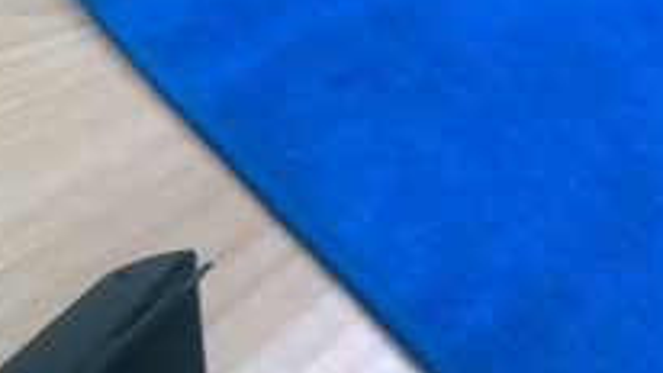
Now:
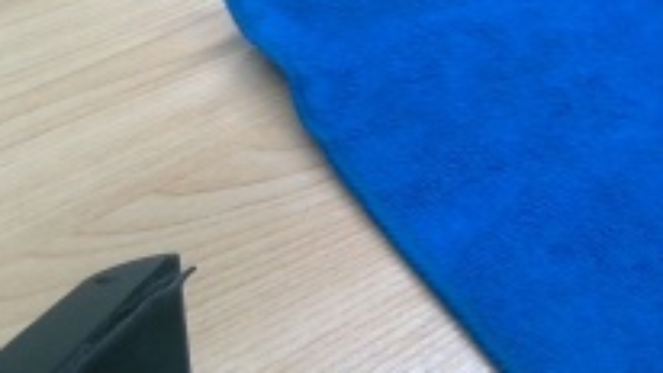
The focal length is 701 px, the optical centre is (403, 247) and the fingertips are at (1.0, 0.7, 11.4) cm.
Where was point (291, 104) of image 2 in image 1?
out of view
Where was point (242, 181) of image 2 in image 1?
[1, 45]
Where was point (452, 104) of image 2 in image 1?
out of view
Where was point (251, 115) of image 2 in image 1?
out of view
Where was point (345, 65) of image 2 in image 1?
out of view
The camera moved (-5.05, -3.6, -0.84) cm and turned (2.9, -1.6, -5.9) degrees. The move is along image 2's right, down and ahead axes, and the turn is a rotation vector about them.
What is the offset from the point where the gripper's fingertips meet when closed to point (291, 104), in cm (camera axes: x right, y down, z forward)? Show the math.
In image 1: out of view, so can't triangulate
Depth by eye ≈ 21.6 cm
Right of the camera = (x − centre x) × depth / focal length = (291 − 403) × 21.6 / 701 = -3.5 cm
Down from the camera = (y − centre y) × depth / focal length = (104 − 247) × 21.6 / 701 = -4.4 cm
Offset = (right, down, depth) − fingertips = (-3.5, -4.4, 21.6) − (1.0, 0.7, 11.4) = (-4.5, -5.1, 10.2) cm
Between the fingers? no
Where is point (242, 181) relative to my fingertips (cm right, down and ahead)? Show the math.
In image 1: (1, 45)
Lens distortion: small
Corrected for the turn = (1, 45) rotated by (-2.9, 1.6, 5.9) degrees = (52, 48)
Disparity in x = 52 − 242 = -190 px
Pixels from centre = 52 − 403 = -351 px
Depth = (focal length × move right − pixels from centre × move ahead) / disparity = (701 × (-5.05) − (-351) × (-0.84)) / (-190) = (-3540.05 − 294.84) / (-190) = -3834.89 / (-190) = 20.2 cm
Right of the camera = (x − centre x) × depth / focal length = (242 − 403) × 20.2 / 701 = -4.6 cm
Down from the camera = (y − centre y) × depth / focal length = (181 − 247) × 20.2 / 701 = -1.9 cm
Offset = (right, down, depth) − fingertips = (-4.6, -1.9, 20.2) − (1.0, 0.7, 11.4) = (-5.6, -2.6, 8.8) cm
Between the fingers? no
